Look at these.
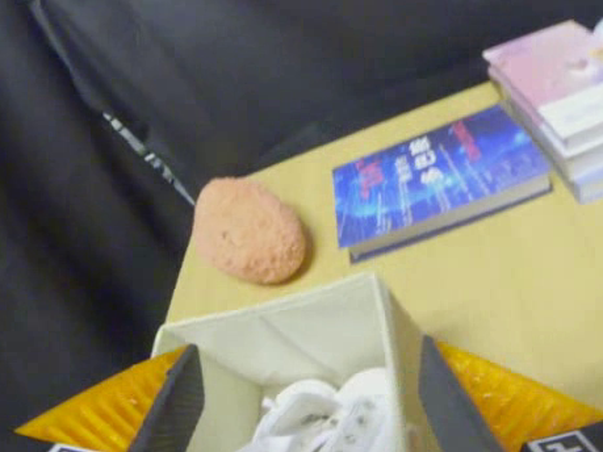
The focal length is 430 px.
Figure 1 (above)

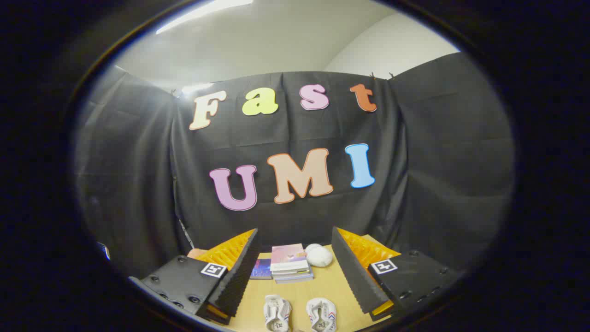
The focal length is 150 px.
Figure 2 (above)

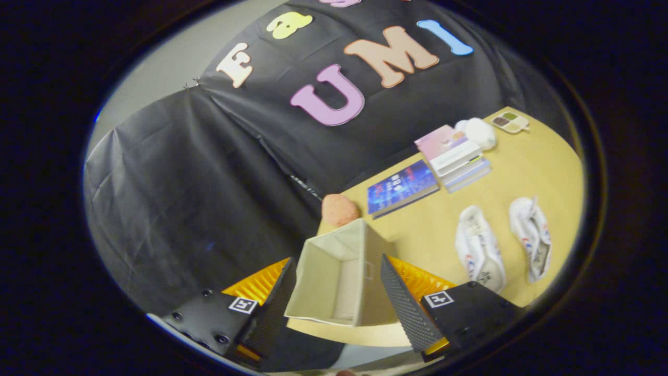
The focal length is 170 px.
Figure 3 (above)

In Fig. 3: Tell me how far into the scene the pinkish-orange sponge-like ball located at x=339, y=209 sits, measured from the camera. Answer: 26.1 inches.
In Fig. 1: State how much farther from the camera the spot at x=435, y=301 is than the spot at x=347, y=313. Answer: 5.0 inches.
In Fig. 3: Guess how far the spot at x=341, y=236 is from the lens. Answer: 16.7 inches.
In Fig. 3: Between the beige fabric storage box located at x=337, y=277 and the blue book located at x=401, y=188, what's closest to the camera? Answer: The beige fabric storage box.
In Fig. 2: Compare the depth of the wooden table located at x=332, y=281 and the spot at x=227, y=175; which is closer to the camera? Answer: The wooden table located at x=332, y=281.
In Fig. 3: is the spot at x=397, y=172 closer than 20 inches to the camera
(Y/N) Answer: N.
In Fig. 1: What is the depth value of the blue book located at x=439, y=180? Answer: 20.3 inches.
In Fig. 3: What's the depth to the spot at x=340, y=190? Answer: 41.8 inches.
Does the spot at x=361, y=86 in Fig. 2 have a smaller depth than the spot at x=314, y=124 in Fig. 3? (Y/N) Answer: N.
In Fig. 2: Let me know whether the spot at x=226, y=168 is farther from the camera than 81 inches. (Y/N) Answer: N.
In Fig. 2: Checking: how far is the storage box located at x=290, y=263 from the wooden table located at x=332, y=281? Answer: 8.3 inches.
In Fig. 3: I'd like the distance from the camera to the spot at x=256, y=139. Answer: 35.0 inches.
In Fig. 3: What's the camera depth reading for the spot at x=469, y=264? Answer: 9.0 inches.
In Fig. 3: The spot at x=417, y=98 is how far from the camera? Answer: 24.0 inches.
